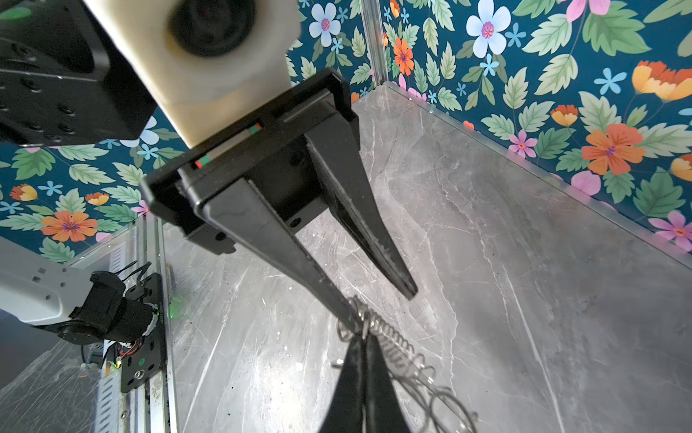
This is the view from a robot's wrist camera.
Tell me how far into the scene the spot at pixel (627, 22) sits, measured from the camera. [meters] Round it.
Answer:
around 0.29 m
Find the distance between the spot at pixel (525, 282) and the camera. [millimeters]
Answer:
around 359 mm
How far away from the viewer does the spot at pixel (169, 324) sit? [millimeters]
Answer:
around 454 mm
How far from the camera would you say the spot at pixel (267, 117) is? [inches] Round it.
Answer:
around 4 in
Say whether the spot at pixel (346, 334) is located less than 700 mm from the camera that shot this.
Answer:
yes
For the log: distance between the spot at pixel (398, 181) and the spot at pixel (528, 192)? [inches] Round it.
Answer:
around 9 in
